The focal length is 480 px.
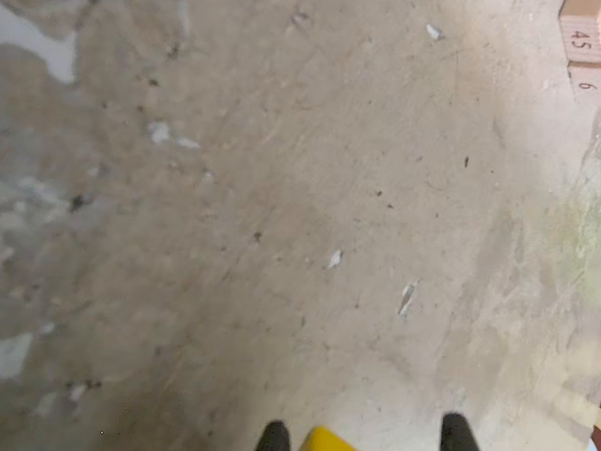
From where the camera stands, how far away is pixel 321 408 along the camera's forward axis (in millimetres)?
125

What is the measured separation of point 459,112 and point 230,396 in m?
0.094

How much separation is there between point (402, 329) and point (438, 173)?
1.75 inches

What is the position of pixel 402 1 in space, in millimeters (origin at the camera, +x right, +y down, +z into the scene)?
(24, -49, 106)

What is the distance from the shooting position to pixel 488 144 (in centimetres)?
15.4

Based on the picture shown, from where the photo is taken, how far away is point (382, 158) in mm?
116

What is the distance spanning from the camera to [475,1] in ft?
0.419

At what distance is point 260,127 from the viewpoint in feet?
0.291

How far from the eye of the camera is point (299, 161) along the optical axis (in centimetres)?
9.8

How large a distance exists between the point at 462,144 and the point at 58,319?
0.114 metres

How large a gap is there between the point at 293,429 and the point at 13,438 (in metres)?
0.061

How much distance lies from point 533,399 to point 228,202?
0.820 ft

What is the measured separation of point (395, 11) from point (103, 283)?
0.080 m

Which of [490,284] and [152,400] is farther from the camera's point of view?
[490,284]

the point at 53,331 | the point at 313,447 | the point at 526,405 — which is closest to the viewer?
the point at 53,331

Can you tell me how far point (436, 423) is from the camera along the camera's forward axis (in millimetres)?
179

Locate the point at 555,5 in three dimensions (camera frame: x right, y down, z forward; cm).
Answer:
(9.7, -7.8, 16.6)

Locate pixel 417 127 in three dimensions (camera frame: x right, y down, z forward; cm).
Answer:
(3.2, -2.5, 12.3)

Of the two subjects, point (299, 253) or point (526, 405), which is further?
point (526, 405)

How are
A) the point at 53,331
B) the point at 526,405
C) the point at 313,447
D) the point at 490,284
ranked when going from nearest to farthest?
the point at 53,331, the point at 313,447, the point at 490,284, the point at 526,405

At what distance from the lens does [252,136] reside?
8.8 cm

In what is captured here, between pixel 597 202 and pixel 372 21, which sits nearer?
pixel 372 21

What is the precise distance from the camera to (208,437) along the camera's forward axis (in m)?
0.101
